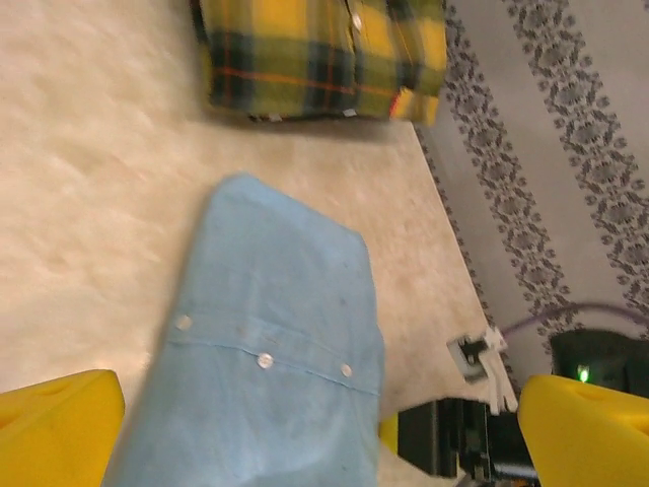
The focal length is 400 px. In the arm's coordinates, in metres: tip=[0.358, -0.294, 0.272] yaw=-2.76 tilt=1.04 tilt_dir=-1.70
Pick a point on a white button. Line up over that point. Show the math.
White button: at (265, 360)
Going straight down, the gripper lands at: (84, 404)
Gap right in the image ≈ 0.116 m
Gap up in the image ≈ 0.036 m
Image right, in the arm's axes = (cos(yaw), sin(yaw)) = (cos(-2.76), sin(-2.76)) = (-0.928, -0.372)
Image up, in the arm's axes = (-sin(yaw), cos(yaw)) = (0.372, -0.928)
Move = gap right × image right + gap up × image up = 0.116 × (-0.928, -0.372) + 0.036 × (0.372, -0.928) = (-0.094, -0.077) m
Goal = tip + move = (0.358, -0.294) + (-0.094, -0.077) = (0.264, -0.371) m
Distance to move = √((-0.094)² + (-0.077)²) = 0.122 m
Lined up before moving (within 0.02 m)? 0.122 ≥ 0.02, so no
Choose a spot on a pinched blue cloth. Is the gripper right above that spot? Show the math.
Pinched blue cloth: at (260, 396)
Going straight down, the gripper lands at: (84, 404)
Gap right in the image ≈ 0.113 m
Gap up in the image ≈ 0.008 m
Image right, in the arm's axes = (cos(yaw), sin(yaw)) = (cos(-2.76), sin(-2.76)) = (-0.928, -0.372)
Image up, in the arm's axes = (-sin(yaw), cos(yaw)) = (0.372, -0.928)
Move = gap right × image right + gap up × image up = 0.113 × (-0.928, -0.372) + 0.008 × (0.372, -0.928) = (-0.102, -0.049) m
Goal = tip + move = (0.358, -0.294) + (-0.102, -0.049) = (0.256, -0.343) m
Distance to move = √((-0.102)² + (-0.049)²) = 0.113 m
Lined up (within 0.02 m)? 0.113 ≥ 0.02, so no
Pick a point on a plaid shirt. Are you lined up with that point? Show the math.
Plaid shirt: at (287, 58)
Going straight down, the gripper lands at: (84, 404)
Gap right in the image ≈ 0.089 m
Gap up in the image ≈ 0.302 m
Image right, in the arm's axes = (cos(yaw), sin(yaw)) = (cos(-2.76), sin(-2.76)) = (-0.928, -0.372)
Image up, in the arm's axes = (-sin(yaw), cos(yaw)) = (0.372, -0.928)
Move = gap right × image right + gap up × image up = 0.089 × (-0.928, -0.372) + 0.302 × (0.372, -0.928) = (0.030, -0.313) m
Goal = tip + move = (0.358, -0.294) + (0.030, -0.313) = (0.388, -0.607) m
Distance to move = √(0.030² + (-0.313)²) = 0.314 m
Lined up (within 0.02 m)? 0.314 ≥ 0.02, so no
